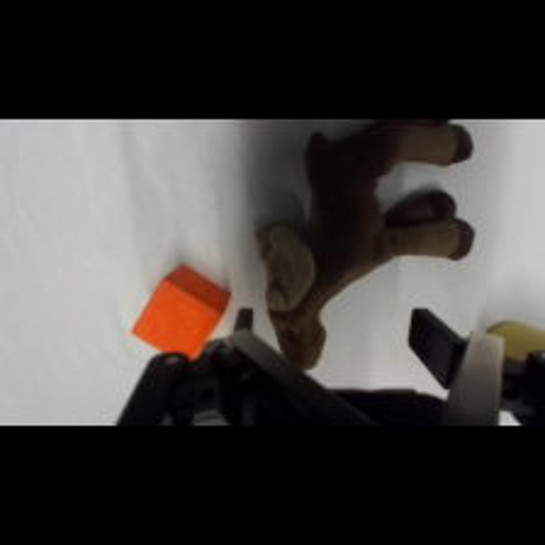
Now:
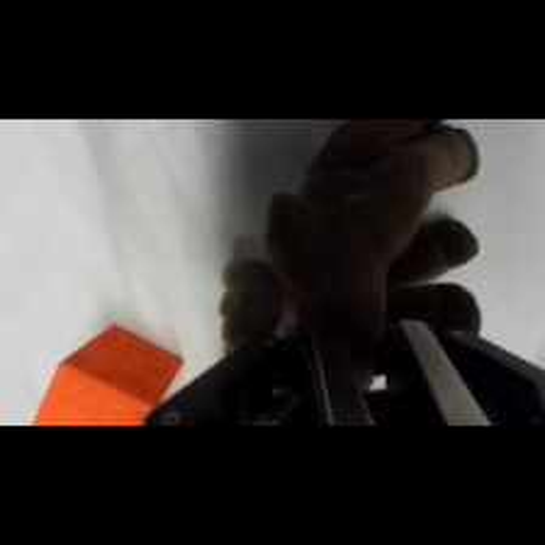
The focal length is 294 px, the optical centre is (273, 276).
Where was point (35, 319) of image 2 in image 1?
[123, 257]
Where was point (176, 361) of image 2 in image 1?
[226, 294]
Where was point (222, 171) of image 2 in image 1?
[274, 157]
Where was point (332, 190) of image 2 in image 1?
[354, 175]
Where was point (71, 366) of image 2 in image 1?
[168, 281]
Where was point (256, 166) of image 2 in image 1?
[298, 156]
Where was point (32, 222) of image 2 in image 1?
[131, 184]
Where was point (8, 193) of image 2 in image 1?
[116, 161]
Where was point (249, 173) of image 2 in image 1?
[292, 160]
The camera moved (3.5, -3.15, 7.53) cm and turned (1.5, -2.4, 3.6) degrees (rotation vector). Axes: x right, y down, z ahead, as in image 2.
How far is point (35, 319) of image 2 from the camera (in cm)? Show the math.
In image 1: (123, 257)
Lens distortion: small
Without the rotation = (123, 257) rotated by (-1.5, 2.4, -3.6) degrees = (138, 274)
Disparity in x = 138 − 35 = 103 px
Pixels from centre = 138 − 273 = -135 px
Depth = (focal length × move right − pixels from centre × move ahead) ÷ disparity = (294 × 3.5 − (-135) × 7.53) ÷ 103 = (1029 − (-1016.55)) ÷ 103 = 2045.55 ÷ 103 = 19.9 cm
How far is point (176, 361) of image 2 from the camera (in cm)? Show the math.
In image 1: (226, 294)
Lens distortion: small
Without the rotation = (226, 294) rotated by (-1.5, 2.4, -3.6) degrees = (240, 304)
Disparity in x = 240 − 176 = 64 px
Pixels from centre = 240 − 273 = -33 px
Depth = (focal length × move right − pixels from centre × move ahead) ÷ disparity = (294 × 3.5 − (-33) × 7.53) ÷ 64 = (1029 − (-248.49)) ÷ 64 = 1277.49 ÷ 64 = 20.0 cm
